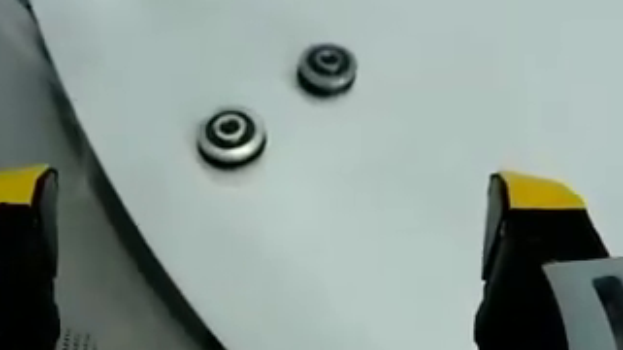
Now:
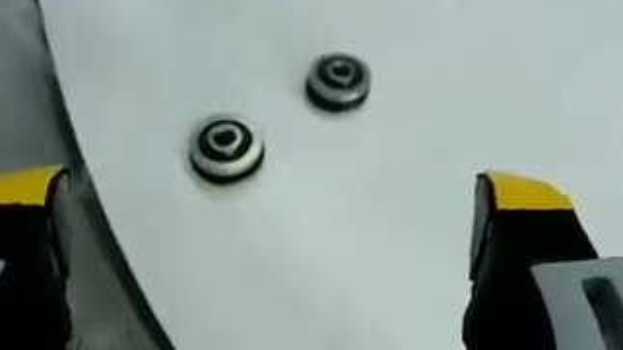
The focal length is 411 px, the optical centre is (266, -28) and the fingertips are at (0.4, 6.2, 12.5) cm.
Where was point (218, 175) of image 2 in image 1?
[225, 162]
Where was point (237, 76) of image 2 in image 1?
[227, 71]
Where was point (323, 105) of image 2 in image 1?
[313, 92]
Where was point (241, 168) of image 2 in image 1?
[246, 154]
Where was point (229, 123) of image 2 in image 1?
[233, 113]
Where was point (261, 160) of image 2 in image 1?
[263, 146]
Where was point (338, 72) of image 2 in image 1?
[327, 61]
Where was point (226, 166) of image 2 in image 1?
[231, 153]
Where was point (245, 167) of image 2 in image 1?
[249, 154]
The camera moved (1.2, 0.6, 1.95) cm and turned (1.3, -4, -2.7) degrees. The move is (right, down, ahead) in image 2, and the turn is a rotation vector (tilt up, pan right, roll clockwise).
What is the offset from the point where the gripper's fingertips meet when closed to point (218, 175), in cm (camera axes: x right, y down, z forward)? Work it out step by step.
Same point in image 1: (225, 162)
Lens distortion: significant, but it mostly cancels in the depth
Without the rotation = (225, 162) rotated by (-1.3, 4, 2.7) degrees = (244, 171)
Disparity in x = 244 - 218 = 26 px
Pixels from centre = 244 - 266 = -22 px
Depth = (focal length * move right - pixels from centre * move ahead) / disparity = (411 * 1.2 - (-22) * 1.95) / 26 = (493.2 - (-42.9)) / 26 = 536.1 / 26 = 20.6 cm
Right of the camera: about -2.7 cm
Down from the camera: about 11.2 cm
Offset = (right, down, depth) - fingertips = (-2.7, 11.2, 20.6) - (0.4, 6.2, 12.5) = (-3.1, 5.0, 8.1) cm
Between the fingers? no
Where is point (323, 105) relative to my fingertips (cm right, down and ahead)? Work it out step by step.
Same point in image 1: (313, 92)
Lens distortion: small
Without the rotation = (313, 92) rotated by (-1.3, 4, 2.7) degrees = (337, 106)
Disparity in x = 337 - 323 = 14 px
Pixels from centre = 337 - 266 = 71 px
Depth = (focal length * move right - pixels from centre * move ahead) / disparity = (411 * 1.2 - 71 * 1.95) / 14 = (493.2 - 138.45) / 14 = 354.75 / 14 = 25.3 cm
Right of the camera: about 3.6 cm
Down from the camera: about 8.6 cm
Offset = (right, down, depth) - fingertips = (3.6, 8.6, 25.3) - (0.4, 6.2, 12.5) = (3.2, 2.4, 12.8) cm
Between the fingers? no
